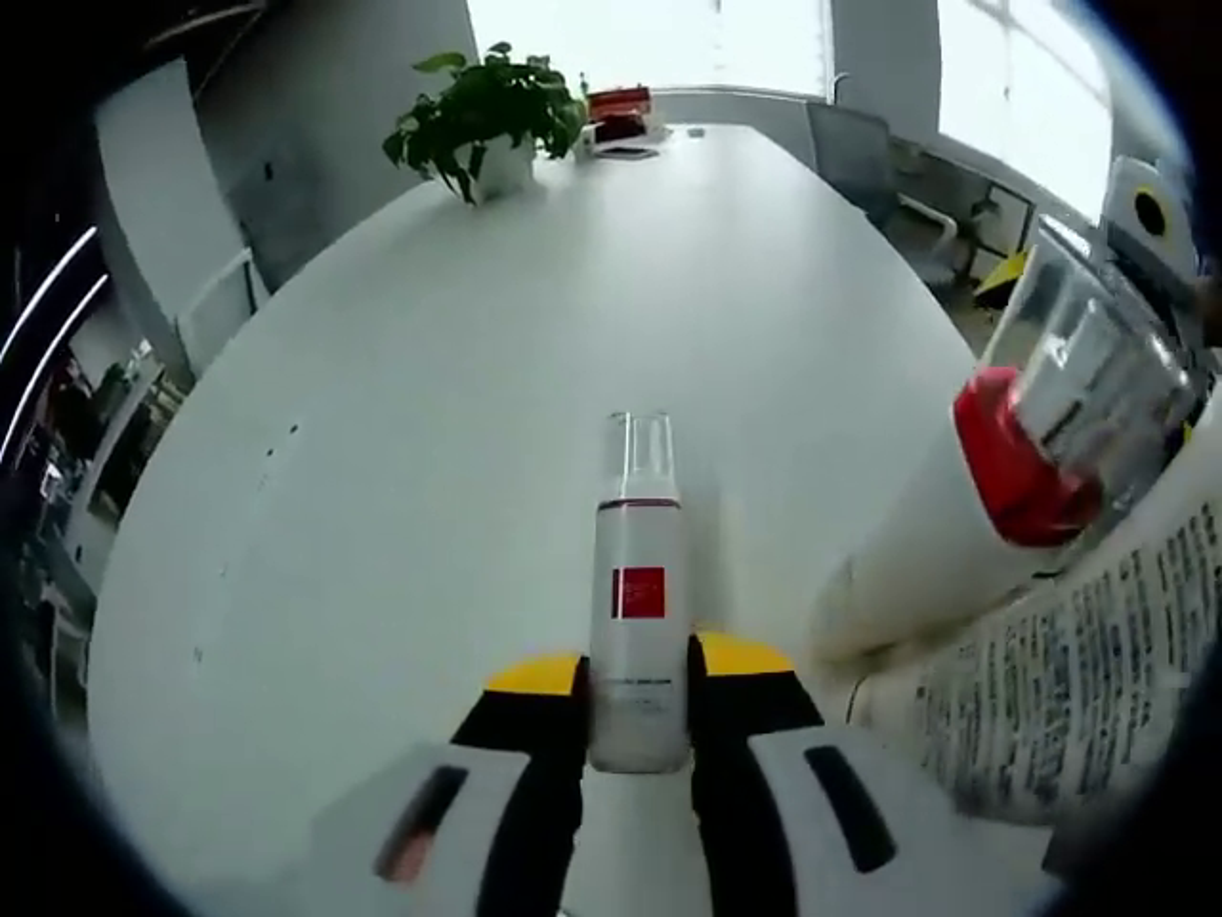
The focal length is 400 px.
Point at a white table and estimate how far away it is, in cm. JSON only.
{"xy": [478, 383], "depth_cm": 27.6}
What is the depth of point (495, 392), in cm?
26.7
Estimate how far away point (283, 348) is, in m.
0.406
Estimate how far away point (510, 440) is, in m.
0.239
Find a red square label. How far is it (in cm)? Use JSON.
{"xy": [638, 612], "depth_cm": 10.3}
